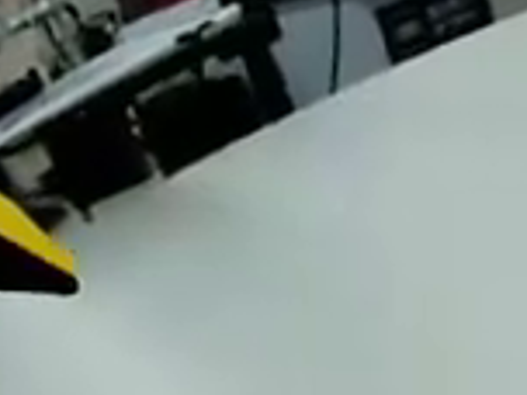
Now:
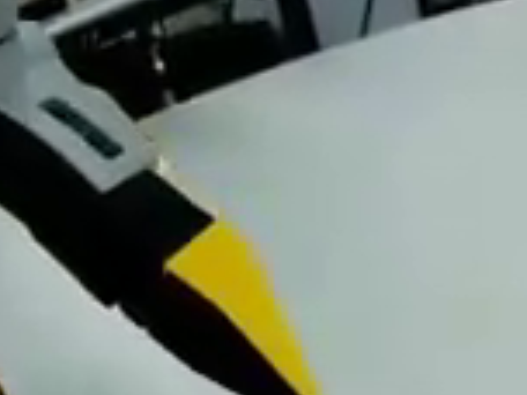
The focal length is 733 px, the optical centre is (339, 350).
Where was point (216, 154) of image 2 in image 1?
[198, 229]
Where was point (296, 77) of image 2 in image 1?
[269, 144]
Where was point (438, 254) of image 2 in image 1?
[425, 318]
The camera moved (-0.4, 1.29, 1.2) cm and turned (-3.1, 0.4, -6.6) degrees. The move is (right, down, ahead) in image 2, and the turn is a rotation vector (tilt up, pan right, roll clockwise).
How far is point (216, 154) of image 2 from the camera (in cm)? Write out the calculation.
Match in image 1: (198, 229)
Lens distortion: too large to triangulate
Estimated depth ≈ 45.8 cm
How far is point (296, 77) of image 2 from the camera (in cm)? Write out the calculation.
Match in image 1: (269, 144)
Lens distortion: too large to triangulate
Estimated depth ≈ 60.1 cm
